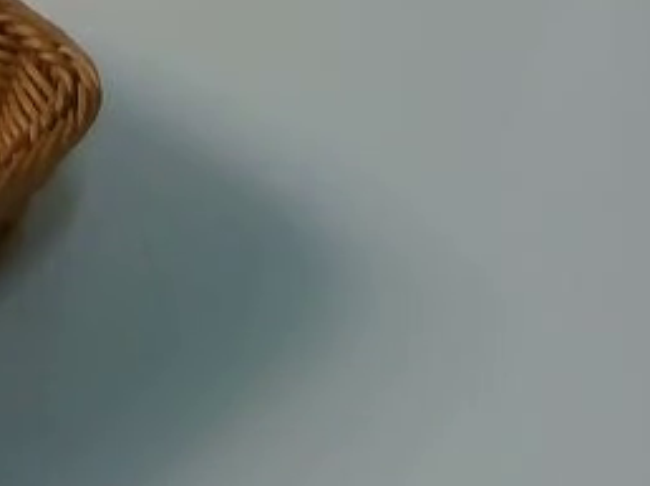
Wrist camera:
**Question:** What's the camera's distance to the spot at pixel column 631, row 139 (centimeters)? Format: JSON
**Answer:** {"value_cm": 56.1}

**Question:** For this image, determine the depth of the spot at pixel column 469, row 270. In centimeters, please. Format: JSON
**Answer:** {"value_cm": 51.2}

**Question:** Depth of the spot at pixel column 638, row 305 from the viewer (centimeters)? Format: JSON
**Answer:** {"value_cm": 50.6}

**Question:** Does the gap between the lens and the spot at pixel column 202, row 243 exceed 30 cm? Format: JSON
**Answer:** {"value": true}

